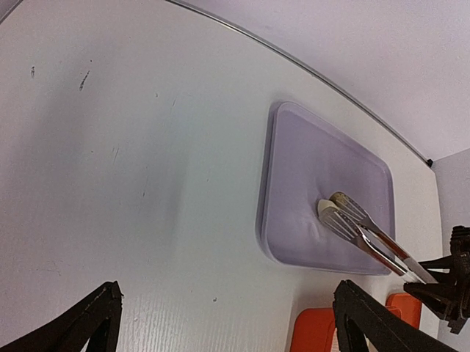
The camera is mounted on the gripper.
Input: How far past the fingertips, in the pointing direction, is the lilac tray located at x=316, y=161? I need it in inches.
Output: About 10.0 inches.
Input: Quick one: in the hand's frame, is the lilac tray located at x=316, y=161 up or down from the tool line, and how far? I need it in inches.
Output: Down 1.8 inches.
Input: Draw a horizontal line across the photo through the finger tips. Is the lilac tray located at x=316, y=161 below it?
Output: No.
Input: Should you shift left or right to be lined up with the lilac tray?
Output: Right.
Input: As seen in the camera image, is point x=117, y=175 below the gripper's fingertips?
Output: No.
